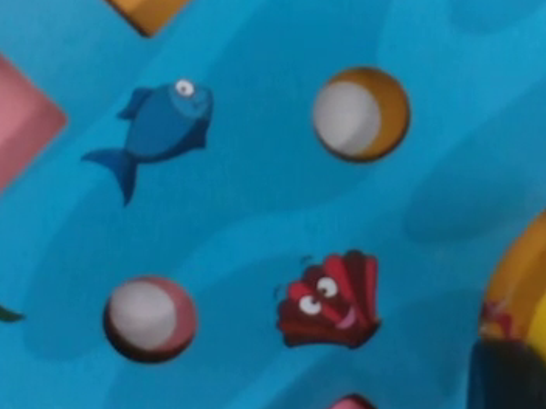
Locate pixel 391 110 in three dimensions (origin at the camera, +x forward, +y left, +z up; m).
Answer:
(0.128, -0.016, 0.013)

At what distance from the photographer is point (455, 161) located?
0.425ft

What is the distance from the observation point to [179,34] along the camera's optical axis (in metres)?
0.12

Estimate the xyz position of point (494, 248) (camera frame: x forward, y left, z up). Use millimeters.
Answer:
(133, -31, -6)

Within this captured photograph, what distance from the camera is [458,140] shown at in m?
0.13

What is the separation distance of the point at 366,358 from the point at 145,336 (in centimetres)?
3.2

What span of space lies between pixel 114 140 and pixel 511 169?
0.179 ft

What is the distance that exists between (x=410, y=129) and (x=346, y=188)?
12mm

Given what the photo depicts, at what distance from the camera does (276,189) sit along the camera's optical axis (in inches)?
5.13

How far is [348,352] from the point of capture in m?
0.14

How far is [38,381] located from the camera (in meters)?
0.14

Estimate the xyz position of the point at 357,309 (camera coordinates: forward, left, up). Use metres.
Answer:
(0.135, -0.012, -0.015)

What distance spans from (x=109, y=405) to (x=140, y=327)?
12 mm

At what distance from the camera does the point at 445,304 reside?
135 millimetres

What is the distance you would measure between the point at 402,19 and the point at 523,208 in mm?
32

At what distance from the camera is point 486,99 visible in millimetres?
127

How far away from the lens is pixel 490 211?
0.431ft

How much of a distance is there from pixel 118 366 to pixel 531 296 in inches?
2.34
